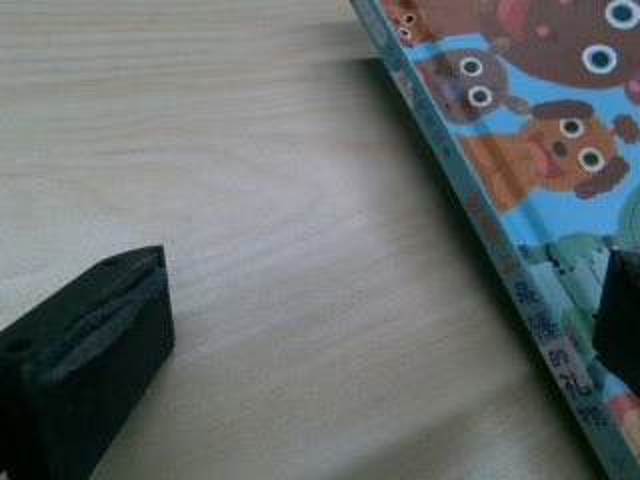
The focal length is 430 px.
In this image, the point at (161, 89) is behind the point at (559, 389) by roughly 2 centimeters.
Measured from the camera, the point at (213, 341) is 10 centimeters away.
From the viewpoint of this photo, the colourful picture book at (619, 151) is 10 centimeters away.
